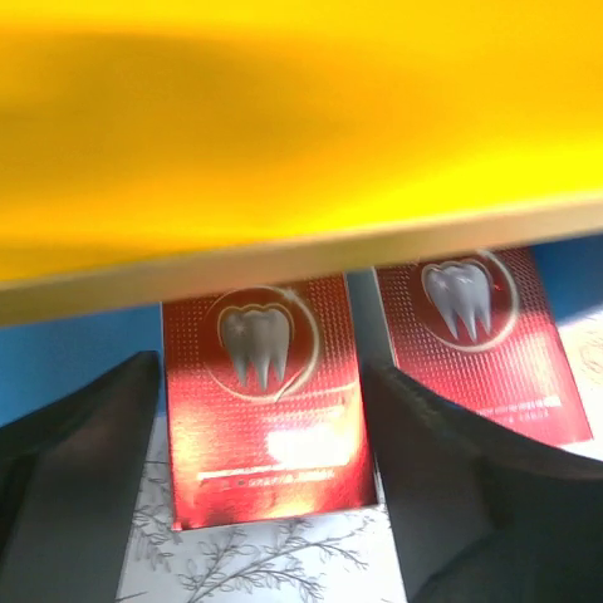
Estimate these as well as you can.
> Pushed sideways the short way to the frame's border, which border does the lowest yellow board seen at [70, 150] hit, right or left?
left
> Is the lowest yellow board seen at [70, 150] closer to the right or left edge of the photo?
left
